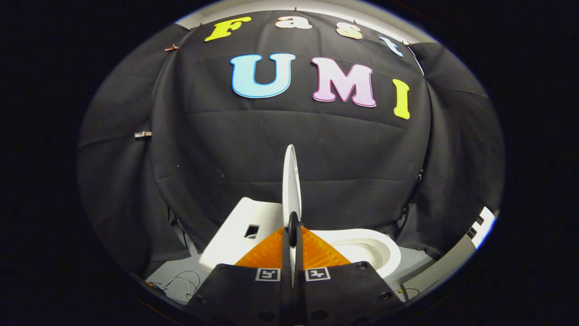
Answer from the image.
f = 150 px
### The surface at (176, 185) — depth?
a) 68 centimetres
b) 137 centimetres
a)

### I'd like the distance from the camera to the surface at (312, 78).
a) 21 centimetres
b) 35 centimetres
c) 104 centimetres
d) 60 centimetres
d)

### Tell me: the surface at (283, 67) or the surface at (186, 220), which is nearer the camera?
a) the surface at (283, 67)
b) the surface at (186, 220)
a)

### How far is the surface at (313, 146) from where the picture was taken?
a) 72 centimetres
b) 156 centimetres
a)

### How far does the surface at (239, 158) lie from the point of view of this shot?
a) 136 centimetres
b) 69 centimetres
b)

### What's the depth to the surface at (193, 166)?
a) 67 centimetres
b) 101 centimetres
a)

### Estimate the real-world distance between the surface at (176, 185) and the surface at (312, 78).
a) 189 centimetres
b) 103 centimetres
b)

